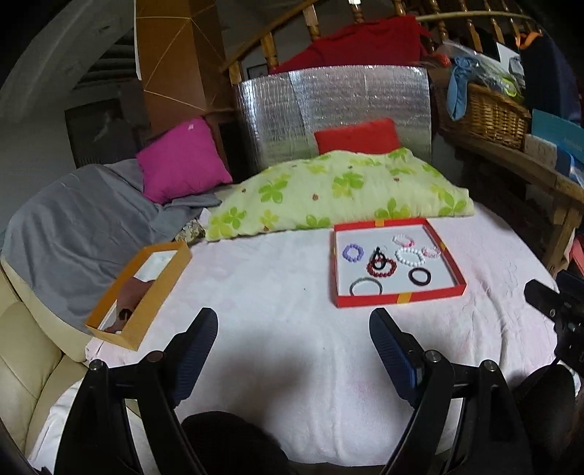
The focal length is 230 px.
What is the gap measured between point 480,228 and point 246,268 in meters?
0.710

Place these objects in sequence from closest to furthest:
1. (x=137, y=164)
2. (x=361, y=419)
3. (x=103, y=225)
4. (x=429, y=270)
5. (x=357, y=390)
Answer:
(x=361, y=419), (x=357, y=390), (x=429, y=270), (x=103, y=225), (x=137, y=164)

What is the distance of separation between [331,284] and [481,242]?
454mm

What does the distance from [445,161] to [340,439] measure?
1.316m

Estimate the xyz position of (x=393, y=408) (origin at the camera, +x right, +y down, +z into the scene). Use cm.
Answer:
(14.4, 22.1, 23.4)

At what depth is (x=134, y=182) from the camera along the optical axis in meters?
0.793

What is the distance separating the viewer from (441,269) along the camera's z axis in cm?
41.3

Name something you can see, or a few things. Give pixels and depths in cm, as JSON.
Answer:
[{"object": "red tray", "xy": [399, 299], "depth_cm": 36.9}, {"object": "pink bedspread", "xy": [277, 292], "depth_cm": 46.7}]

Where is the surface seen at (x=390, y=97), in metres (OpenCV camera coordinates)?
(0.491, -0.759, 0.840)

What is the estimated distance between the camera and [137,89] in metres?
2.918

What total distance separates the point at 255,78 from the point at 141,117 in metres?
4.208

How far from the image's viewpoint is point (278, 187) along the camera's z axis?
0.681m

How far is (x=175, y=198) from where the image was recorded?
2.732 feet

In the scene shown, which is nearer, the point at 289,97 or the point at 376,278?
the point at 376,278

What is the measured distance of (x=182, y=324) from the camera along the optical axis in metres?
0.432

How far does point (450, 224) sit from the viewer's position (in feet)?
1.819

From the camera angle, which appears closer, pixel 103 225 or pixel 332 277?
pixel 332 277

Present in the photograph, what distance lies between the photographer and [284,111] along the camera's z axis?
99.9 centimetres
